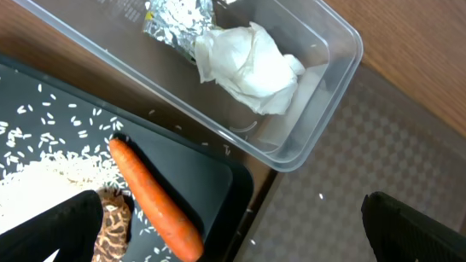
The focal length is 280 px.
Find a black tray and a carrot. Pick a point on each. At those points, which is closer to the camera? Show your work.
Black tray: pixel (207, 182), depth ≈ 28.8 cm
Carrot: pixel (177, 230), depth ≈ 25.2 cm
Depths: 25.2 < 28.8
Closer: carrot
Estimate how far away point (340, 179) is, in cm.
32.9
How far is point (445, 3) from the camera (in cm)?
38.6
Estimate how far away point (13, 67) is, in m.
0.240
